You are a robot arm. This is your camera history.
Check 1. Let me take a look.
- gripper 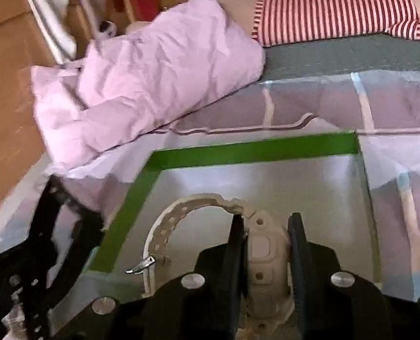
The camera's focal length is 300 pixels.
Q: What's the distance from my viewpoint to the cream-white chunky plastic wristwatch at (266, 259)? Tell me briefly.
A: Its depth is about 9.9 cm.
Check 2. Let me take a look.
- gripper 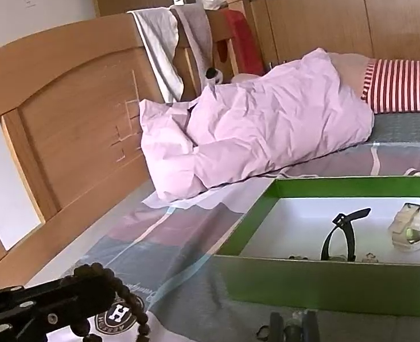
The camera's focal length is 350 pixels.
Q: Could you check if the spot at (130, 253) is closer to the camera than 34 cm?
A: no
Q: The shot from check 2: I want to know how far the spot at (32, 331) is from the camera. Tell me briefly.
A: Estimated at 11.9 cm.
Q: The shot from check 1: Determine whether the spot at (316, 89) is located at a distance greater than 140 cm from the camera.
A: no
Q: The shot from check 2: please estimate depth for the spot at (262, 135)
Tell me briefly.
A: 76.9 cm from the camera.
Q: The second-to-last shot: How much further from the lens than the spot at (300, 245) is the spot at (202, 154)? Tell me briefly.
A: It's 31.2 cm deeper.
